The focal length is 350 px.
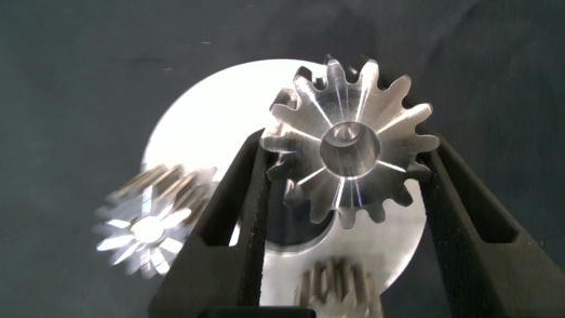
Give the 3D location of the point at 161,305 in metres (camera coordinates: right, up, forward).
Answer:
(-0.022, -0.027, 0.067)

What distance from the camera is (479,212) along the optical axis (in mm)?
85

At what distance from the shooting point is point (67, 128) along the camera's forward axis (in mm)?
176

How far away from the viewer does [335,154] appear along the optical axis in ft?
0.320

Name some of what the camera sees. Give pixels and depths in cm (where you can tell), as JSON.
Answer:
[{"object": "white disc", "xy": [192, 132], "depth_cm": 15.5}, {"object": "larger gear", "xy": [350, 143]}]

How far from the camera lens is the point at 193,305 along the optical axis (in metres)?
0.067

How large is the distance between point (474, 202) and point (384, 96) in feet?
0.119

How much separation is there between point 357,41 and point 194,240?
0.364 feet

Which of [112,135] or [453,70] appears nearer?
[453,70]

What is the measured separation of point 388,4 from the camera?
143 mm

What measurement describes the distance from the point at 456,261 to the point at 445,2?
0.364ft

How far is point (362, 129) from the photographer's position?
0.313ft

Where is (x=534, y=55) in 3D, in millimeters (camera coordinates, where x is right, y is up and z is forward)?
(109, 45, 142)

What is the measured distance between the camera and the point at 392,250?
6.54 inches

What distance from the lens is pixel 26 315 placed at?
21.3 centimetres

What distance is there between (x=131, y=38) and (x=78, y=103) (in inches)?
1.63

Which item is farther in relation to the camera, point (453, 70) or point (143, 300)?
point (143, 300)

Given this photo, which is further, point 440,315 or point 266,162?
point 440,315
